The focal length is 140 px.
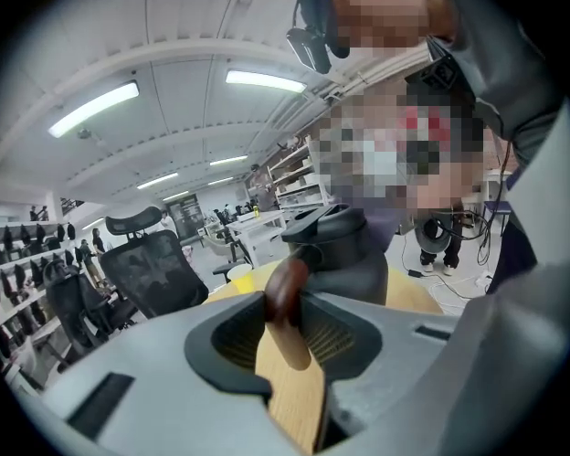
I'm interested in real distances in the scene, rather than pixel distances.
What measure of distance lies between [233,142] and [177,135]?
67.52 inches

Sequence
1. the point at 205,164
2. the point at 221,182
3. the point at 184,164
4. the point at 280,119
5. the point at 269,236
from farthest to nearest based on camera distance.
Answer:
1. the point at 221,182
2. the point at 205,164
3. the point at 184,164
4. the point at 280,119
5. the point at 269,236

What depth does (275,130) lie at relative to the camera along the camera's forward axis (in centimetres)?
308.8

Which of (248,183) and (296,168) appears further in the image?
(248,183)

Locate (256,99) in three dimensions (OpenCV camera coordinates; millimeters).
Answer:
(-534, -2483, 2022)

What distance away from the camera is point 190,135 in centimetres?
220.5

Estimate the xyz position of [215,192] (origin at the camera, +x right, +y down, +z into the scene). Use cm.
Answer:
(-260.4, -132.9, 470.4)

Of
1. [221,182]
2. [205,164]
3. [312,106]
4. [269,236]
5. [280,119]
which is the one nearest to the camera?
[269,236]

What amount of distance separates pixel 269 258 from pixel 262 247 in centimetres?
55.8

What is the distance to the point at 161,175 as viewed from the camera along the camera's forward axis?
341.3 cm

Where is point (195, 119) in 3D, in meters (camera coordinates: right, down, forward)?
(-1.704, -2.100, 1.929)

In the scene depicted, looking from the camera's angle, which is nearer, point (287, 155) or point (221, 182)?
point (287, 155)

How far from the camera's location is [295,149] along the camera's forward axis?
10.474ft

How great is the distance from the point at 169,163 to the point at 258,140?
2773 millimetres

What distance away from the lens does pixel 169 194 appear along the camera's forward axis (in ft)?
13.999

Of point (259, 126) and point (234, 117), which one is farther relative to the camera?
point (259, 126)

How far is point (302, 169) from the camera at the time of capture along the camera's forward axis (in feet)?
10.290

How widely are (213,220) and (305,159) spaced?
151.68 inches

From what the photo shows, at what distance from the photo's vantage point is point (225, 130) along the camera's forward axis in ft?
8.423

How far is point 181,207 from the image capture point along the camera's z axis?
4.371 m

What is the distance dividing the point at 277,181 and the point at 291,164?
671mm

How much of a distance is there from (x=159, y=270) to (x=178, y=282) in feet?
0.466

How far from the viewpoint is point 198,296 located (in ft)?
2.623
